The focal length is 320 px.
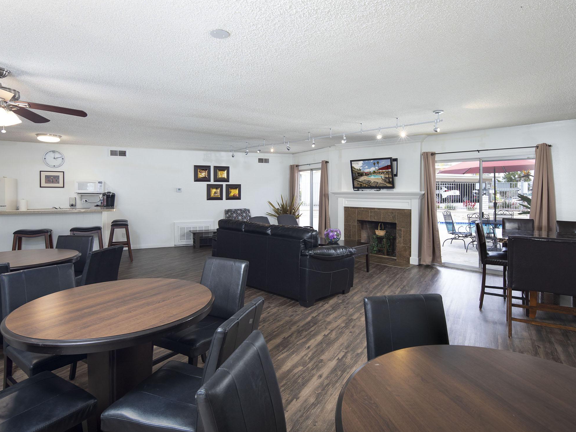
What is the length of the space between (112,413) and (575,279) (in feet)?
12.0

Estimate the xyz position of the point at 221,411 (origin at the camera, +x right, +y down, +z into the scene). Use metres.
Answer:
(-0.17, 0.51, 0.87)

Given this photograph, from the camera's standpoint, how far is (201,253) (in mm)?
7686

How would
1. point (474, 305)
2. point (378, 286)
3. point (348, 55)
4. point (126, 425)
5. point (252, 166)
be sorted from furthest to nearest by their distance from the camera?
point (252, 166)
point (378, 286)
point (474, 305)
point (348, 55)
point (126, 425)

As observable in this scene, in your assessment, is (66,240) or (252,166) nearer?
(66,240)

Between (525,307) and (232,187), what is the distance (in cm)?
748

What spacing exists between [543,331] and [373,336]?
112 inches

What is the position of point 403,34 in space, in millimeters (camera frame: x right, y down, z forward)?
(847, -1323, 2309)

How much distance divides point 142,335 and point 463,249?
25.8 ft

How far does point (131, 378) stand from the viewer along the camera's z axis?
190 cm

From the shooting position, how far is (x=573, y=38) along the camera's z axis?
229cm

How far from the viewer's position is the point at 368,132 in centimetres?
606

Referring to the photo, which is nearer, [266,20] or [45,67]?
[266,20]

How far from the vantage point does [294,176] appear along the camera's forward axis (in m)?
9.60

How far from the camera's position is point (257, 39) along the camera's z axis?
8.06ft

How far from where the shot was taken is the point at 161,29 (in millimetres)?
2330

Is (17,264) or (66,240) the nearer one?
(17,264)

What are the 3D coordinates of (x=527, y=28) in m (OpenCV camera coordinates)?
(1.68, -1.31, 2.17)

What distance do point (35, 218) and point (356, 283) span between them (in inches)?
231

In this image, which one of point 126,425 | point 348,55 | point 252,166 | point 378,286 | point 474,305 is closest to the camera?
point 126,425

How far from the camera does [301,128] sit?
5.79 m

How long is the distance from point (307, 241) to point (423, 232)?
326cm

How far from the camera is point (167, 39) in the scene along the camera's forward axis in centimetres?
248
